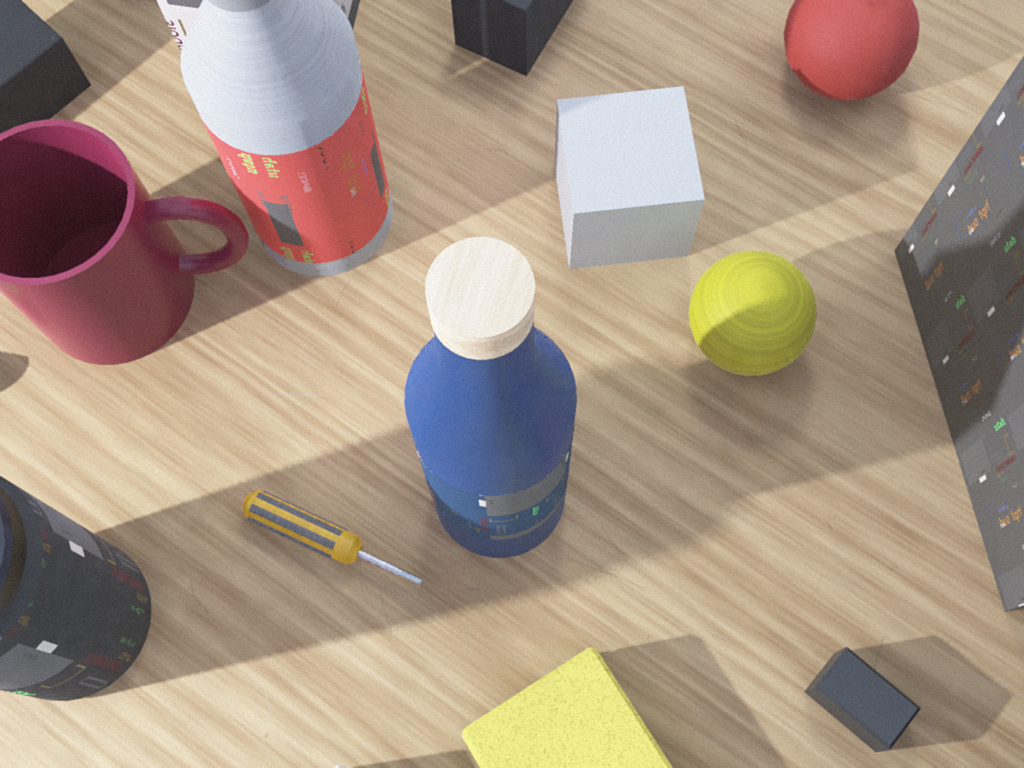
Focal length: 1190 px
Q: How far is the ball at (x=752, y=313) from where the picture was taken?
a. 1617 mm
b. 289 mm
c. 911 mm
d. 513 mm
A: d
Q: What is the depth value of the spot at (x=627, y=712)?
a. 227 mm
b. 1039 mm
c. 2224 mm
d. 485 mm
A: d
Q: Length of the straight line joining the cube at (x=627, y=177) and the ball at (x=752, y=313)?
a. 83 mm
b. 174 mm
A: a
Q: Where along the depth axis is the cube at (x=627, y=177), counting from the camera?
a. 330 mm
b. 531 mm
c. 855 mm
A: b
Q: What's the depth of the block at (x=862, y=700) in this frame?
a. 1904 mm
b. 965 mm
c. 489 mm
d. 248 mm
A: c
